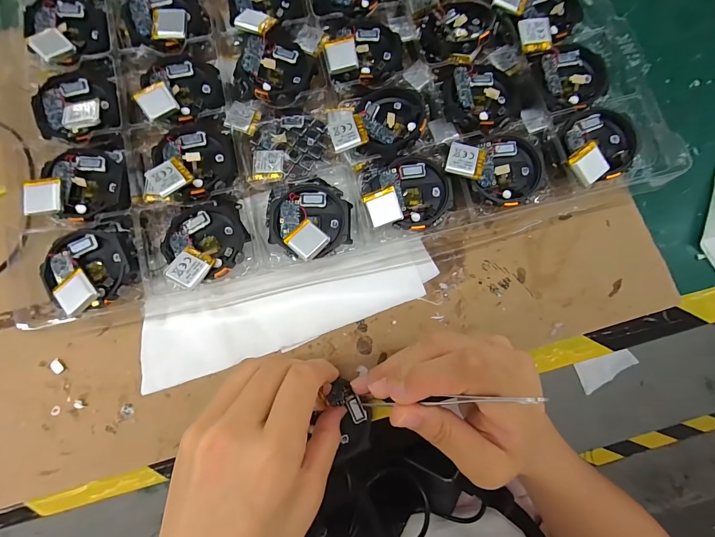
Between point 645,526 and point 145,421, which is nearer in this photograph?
point 145,421

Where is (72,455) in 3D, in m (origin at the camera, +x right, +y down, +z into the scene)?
(-0.186, 0.122, 0.220)

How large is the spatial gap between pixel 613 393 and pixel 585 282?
993 mm

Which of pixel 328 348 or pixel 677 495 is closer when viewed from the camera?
pixel 328 348

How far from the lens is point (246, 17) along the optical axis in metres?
0.238

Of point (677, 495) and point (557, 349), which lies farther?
point (677, 495)

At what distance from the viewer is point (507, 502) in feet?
1.139

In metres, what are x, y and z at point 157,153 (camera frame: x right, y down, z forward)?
(-0.134, -0.077, 0.226)

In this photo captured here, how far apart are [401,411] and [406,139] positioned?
0.543 ft

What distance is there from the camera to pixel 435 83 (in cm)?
25.3

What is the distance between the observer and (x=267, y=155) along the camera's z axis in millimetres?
241

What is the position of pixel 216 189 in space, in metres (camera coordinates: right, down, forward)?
(-0.095, -0.053, 0.227)

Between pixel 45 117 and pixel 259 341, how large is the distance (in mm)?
210

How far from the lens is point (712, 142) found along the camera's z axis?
27.7cm

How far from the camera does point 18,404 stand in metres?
0.225

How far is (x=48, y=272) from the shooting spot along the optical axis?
8.10 inches

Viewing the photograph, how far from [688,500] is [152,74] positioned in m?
1.428

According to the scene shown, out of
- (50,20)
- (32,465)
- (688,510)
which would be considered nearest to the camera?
(32,465)

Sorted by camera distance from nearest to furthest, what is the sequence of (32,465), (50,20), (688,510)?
(32,465), (50,20), (688,510)

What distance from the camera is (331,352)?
0.778ft

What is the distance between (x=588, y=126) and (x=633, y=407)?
110.9 centimetres

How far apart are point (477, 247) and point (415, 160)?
81 millimetres

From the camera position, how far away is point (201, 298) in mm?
240
